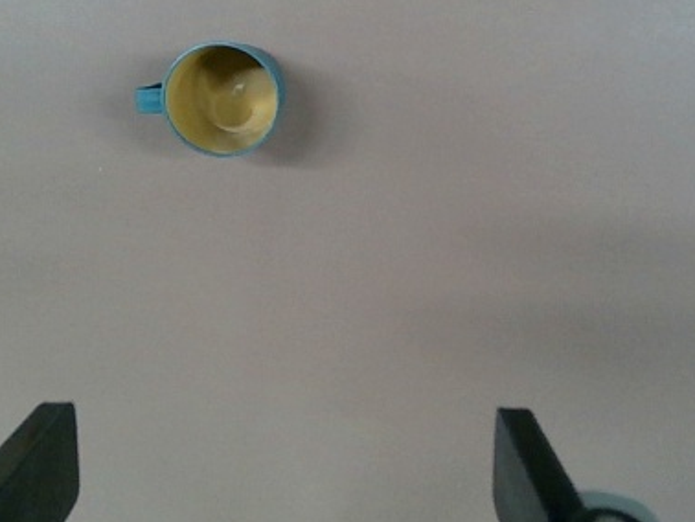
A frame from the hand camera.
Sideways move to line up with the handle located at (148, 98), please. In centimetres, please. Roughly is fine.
13 to the left
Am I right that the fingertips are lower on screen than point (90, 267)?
Yep.
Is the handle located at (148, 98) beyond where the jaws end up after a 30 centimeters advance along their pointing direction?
Yep.
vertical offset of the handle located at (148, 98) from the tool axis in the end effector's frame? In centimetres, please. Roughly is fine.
7 up
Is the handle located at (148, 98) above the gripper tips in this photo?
Yep.
